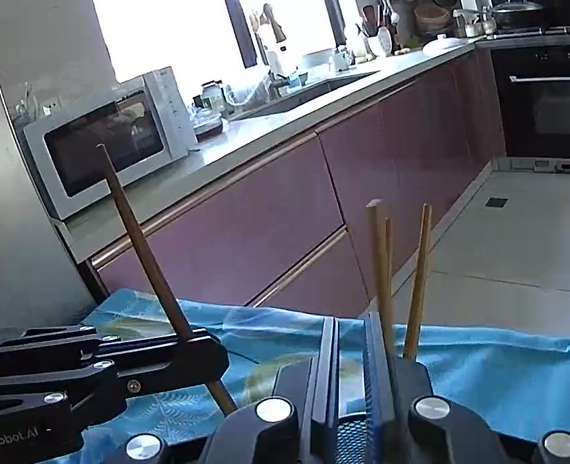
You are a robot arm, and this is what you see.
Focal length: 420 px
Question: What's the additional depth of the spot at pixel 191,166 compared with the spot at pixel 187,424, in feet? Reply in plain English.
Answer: Roughly 2.1 feet farther from the camera.

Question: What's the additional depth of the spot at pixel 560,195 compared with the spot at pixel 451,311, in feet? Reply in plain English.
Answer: Roughly 1.2 feet farther from the camera.

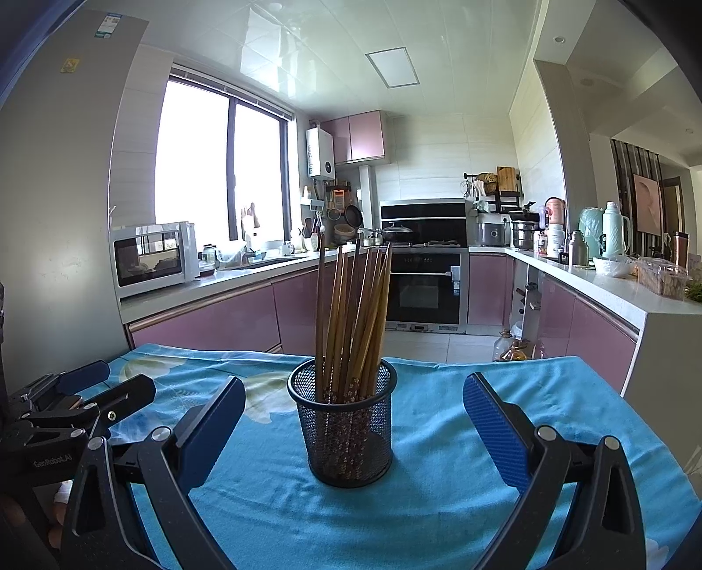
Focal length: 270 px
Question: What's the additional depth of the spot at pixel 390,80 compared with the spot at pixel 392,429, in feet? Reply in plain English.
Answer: Roughly 4.6 feet farther from the camera.

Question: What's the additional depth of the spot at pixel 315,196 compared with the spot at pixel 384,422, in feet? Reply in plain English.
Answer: Roughly 7.6 feet farther from the camera.

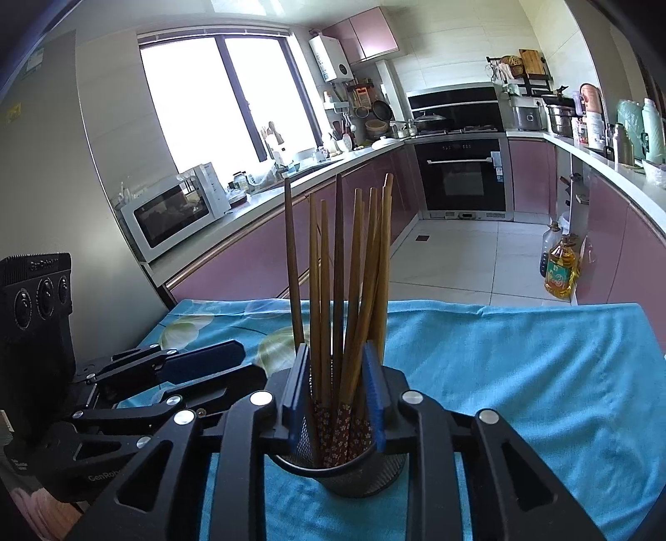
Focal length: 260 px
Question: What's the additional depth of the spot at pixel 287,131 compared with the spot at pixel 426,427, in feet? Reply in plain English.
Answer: Roughly 5.8 feet farther from the camera.

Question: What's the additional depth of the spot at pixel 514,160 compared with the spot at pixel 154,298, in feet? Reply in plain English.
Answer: Roughly 2.9 feet farther from the camera.

